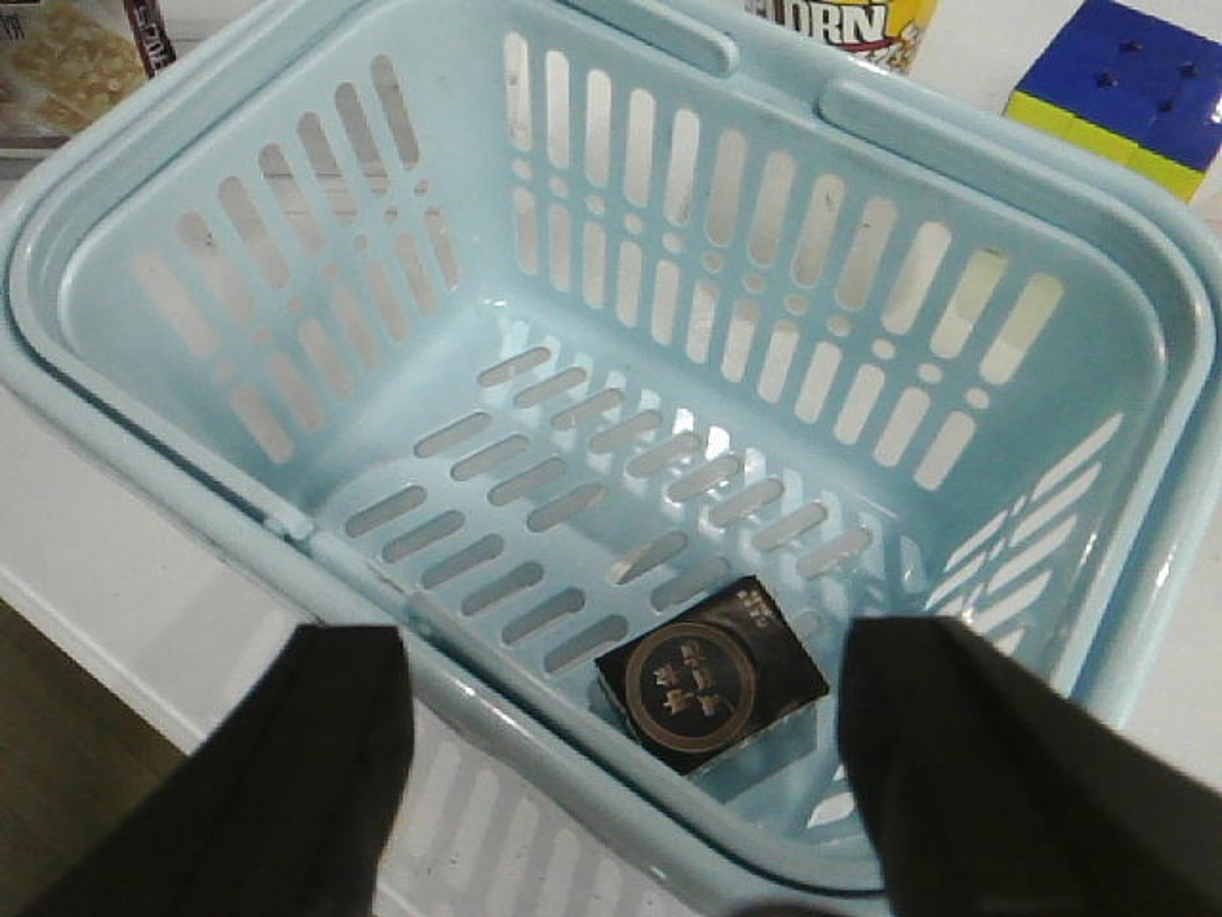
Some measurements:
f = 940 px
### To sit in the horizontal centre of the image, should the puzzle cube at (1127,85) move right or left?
Left.

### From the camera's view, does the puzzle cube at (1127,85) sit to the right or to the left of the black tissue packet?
Right.

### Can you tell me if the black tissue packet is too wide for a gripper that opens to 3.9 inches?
No.

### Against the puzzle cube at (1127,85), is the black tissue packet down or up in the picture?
Down.

